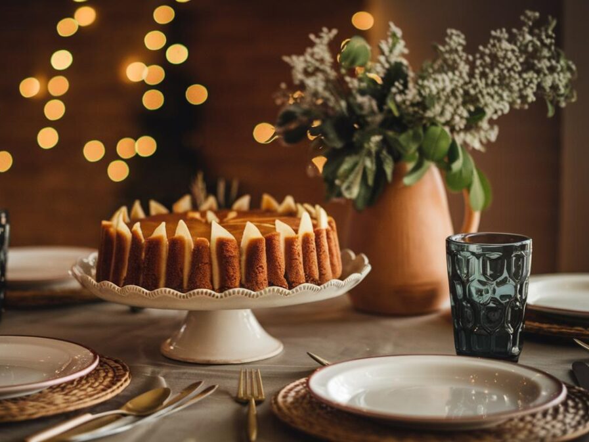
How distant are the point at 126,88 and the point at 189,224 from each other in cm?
234

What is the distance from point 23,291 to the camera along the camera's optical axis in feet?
5.14

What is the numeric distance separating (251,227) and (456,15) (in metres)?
1.83

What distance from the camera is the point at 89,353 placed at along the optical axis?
0.95 metres

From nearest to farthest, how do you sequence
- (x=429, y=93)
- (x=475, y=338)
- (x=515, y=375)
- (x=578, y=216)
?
(x=515, y=375) → (x=475, y=338) → (x=429, y=93) → (x=578, y=216)

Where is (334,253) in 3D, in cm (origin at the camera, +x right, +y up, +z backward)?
(7, -6, -129)

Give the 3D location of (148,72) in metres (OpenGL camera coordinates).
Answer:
(-0.68, 0.69, -3.44)

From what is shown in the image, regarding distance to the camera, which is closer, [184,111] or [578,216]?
[578,216]

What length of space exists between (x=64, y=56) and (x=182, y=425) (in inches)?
119

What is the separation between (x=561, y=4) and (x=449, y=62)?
1296 mm

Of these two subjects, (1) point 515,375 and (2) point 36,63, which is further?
(2) point 36,63

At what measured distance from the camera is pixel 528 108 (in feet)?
8.61

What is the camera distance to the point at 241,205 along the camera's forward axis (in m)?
1.61

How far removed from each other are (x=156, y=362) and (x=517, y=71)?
2.79 ft

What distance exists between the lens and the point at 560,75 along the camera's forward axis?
1.40m

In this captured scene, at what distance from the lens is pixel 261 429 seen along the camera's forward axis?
0.80 metres

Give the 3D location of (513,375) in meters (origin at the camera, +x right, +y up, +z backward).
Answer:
(0.25, -0.18, -0.85)

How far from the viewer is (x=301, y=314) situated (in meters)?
1.47

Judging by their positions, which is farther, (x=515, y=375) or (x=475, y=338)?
(x=475, y=338)

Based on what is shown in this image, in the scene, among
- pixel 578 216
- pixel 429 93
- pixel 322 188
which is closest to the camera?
pixel 429 93

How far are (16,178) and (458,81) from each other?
279 cm

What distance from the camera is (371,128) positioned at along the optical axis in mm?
1340

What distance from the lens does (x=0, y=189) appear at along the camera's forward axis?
3.60m
